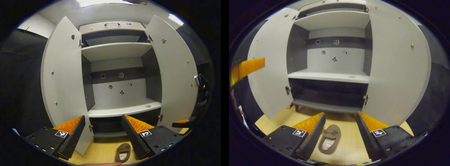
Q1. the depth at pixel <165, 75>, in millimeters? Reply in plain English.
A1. About 332 millimetres from the camera.

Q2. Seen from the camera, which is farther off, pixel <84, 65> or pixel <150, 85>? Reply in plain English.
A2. Pixel <150, 85> is the farther one.

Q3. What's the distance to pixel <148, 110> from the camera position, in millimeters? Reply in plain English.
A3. The depth is 368 millimetres.

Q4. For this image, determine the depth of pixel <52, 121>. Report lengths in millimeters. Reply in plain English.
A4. Its depth is about 134 millimetres.

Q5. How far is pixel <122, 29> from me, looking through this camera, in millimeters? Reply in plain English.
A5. I'd say 395 millimetres.

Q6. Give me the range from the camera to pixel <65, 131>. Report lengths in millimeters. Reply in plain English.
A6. The camera is 70 millimetres from pixel <65, 131>.

